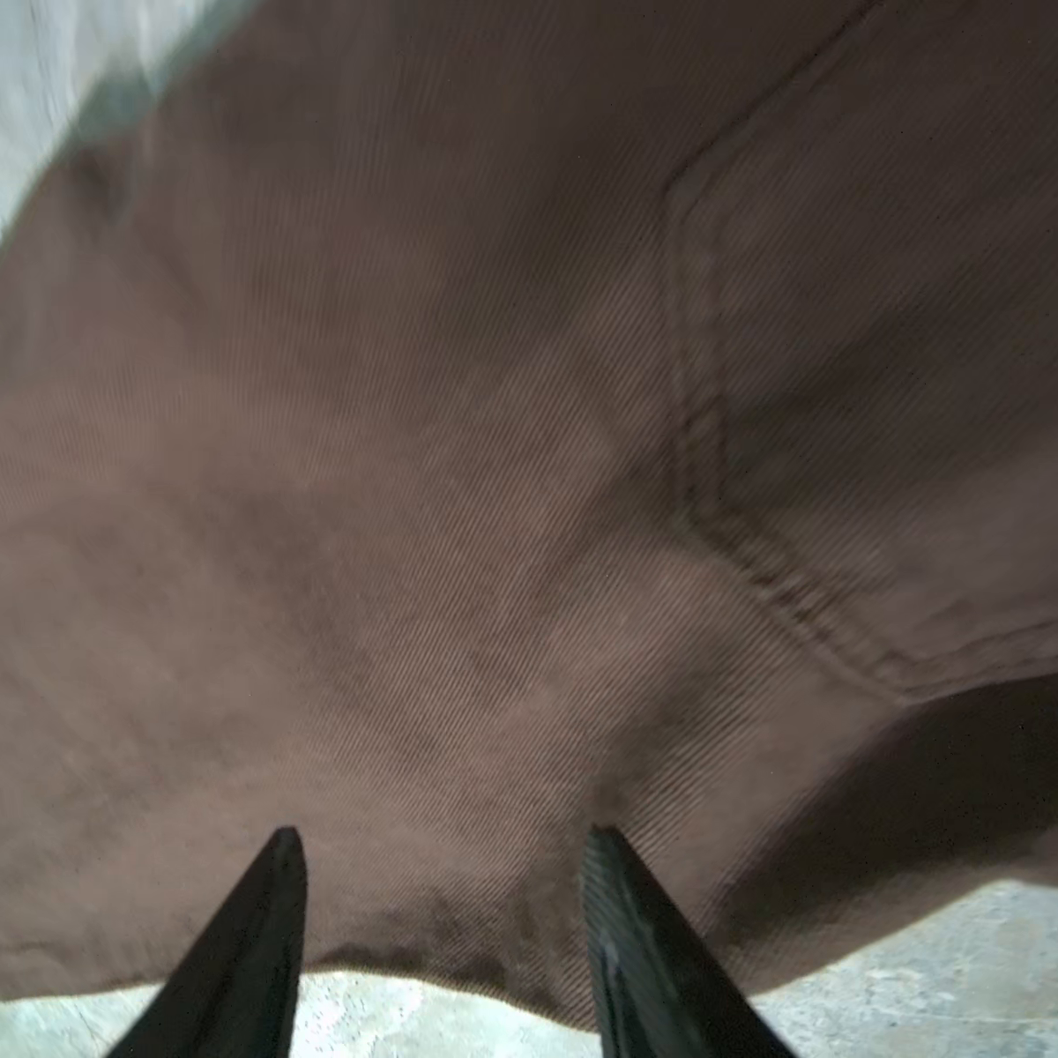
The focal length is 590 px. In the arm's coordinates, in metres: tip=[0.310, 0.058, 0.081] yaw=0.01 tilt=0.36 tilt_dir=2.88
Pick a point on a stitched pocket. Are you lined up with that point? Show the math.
Stitched pocket: at (967, 236)
Where the gripper would land: (523, 634)
Offset right in the image: about 0.070 m
Offset up in the image: about 0.086 m
Image right, in the arm's axes = (cos(yaw), sin(yaw)) = (cos(0.01), sin(0.01)) = (1.000, 0.010)
Image up, in the arm's axes = (-sin(yaw), cos(yaw)) = (-0.010, 1.000)
Move = offset right * image right + offset up * image up = 0.070 * (1.000, 0.010) + 0.086 * (-0.010, 1.000) = (0.069, 0.087) m
Goal = tip + move = (0.310, 0.058) + (0.069, 0.087) = (0.379, 0.145) m
Distance to move = sqrt(0.069^2 + 0.087^2) = 0.111 m
Lined up (within 0.02 m)? 0.111 >= 0.02, so no
